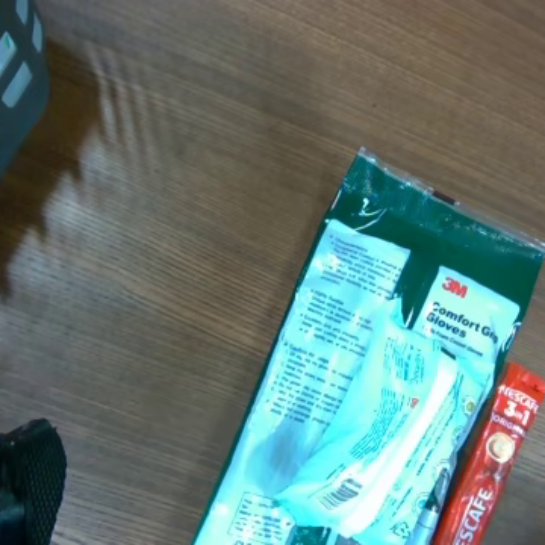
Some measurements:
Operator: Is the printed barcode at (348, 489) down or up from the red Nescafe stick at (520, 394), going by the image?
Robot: down
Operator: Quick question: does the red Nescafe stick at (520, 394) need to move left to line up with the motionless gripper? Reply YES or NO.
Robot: YES
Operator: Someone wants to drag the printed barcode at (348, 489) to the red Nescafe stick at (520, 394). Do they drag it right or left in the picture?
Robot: right
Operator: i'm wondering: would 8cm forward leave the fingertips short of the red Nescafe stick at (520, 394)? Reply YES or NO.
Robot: YES
